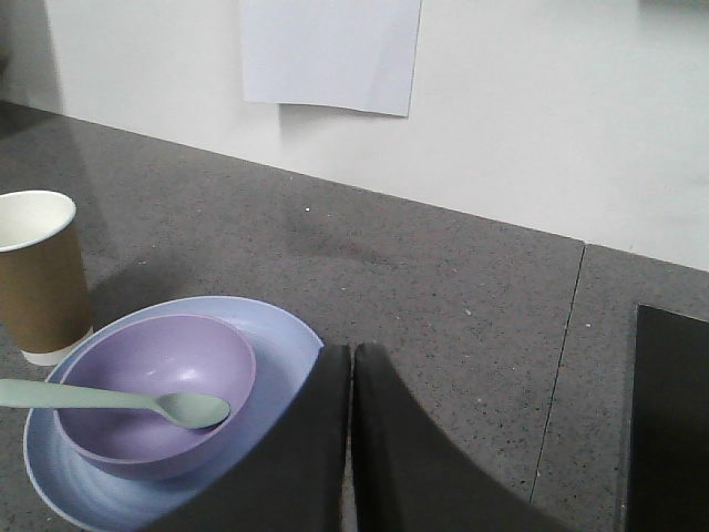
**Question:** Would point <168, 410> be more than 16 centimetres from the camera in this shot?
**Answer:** yes

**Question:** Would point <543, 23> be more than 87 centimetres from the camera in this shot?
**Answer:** no

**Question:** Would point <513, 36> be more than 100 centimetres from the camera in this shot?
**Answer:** no

